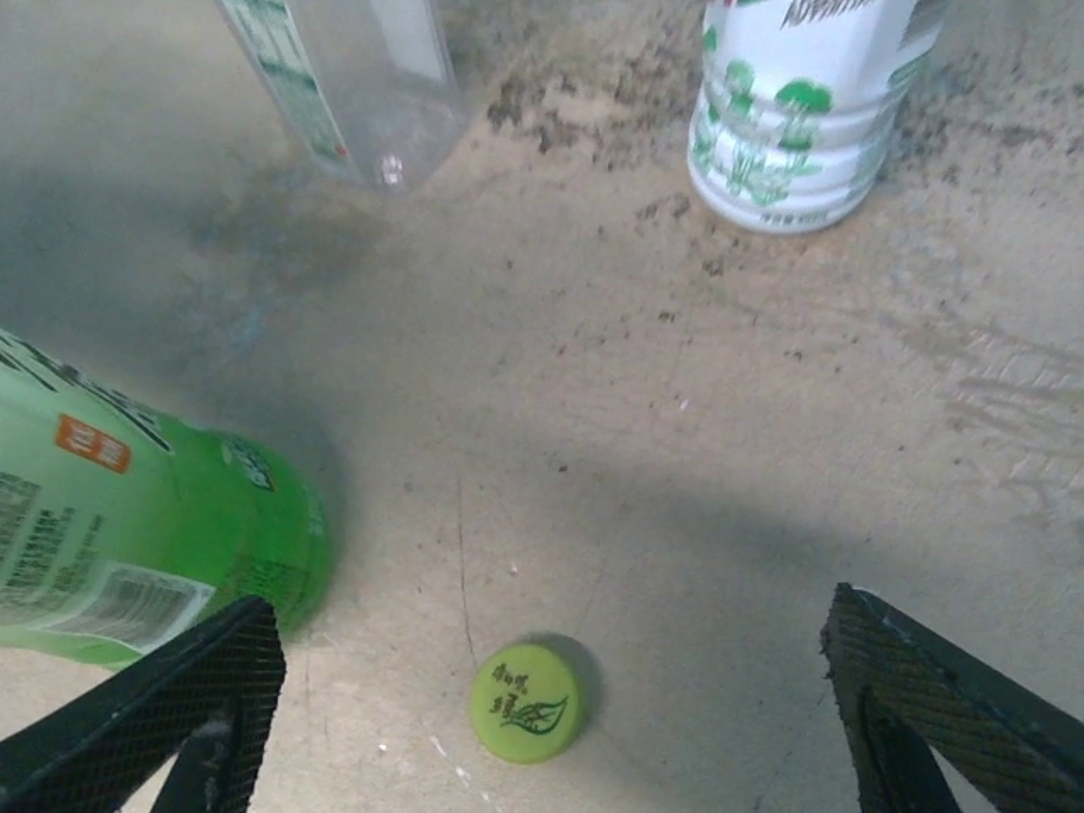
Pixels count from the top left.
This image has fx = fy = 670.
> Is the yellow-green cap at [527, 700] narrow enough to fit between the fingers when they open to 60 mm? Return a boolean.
true
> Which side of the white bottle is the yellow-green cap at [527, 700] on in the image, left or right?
left
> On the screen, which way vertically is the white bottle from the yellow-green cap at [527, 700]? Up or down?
up
